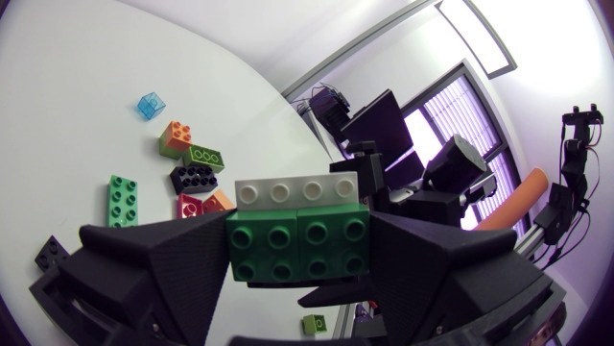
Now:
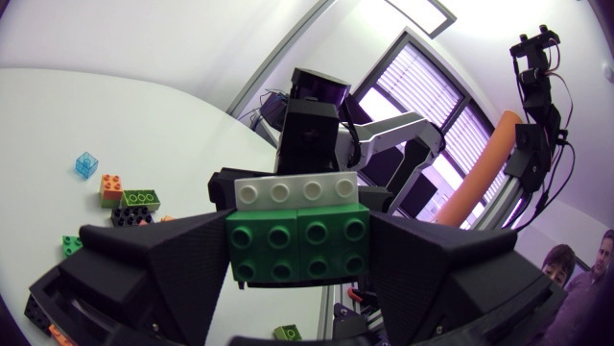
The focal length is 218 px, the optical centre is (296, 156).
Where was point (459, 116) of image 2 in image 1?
[491, 160]
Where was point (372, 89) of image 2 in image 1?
[418, 111]
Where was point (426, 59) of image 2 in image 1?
[475, 95]
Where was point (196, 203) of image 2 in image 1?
[253, 175]
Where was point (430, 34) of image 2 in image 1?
[488, 74]
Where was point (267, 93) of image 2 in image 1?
[320, 87]
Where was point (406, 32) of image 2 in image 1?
[463, 64]
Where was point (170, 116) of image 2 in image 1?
[234, 82]
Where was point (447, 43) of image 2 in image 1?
[501, 87]
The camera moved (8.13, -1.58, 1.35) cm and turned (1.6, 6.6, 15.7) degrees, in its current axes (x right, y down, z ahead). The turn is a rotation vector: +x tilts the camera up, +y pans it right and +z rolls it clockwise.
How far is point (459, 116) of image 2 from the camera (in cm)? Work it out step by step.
Match in image 1: (491, 160)
Lens distortion: too large to triangulate
Depth ≈ 215.9 cm
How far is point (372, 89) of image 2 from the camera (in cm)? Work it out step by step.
Match in image 1: (418, 111)
Lens distortion: too large to triangulate
Depth ≈ 240.0 cm
